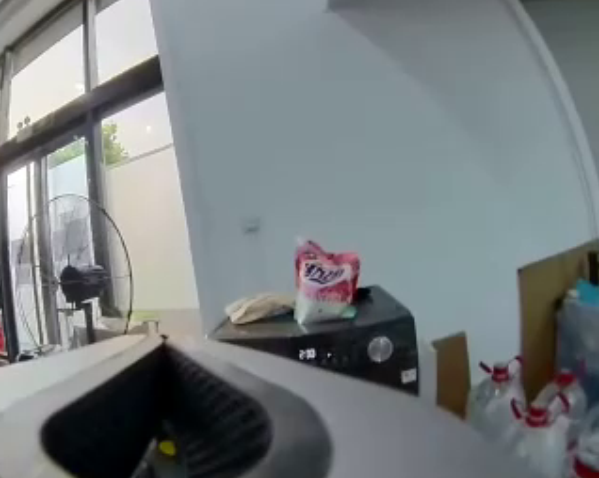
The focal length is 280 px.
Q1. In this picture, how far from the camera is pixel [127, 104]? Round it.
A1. 196 cm.

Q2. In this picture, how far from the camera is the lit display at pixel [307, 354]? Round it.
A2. 80 cm.

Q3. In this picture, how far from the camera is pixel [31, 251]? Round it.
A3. 199 cm.

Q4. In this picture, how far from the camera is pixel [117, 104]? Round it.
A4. 194 cm.

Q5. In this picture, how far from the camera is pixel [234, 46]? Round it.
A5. 157 cm.

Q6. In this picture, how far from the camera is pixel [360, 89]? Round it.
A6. 155 cm.

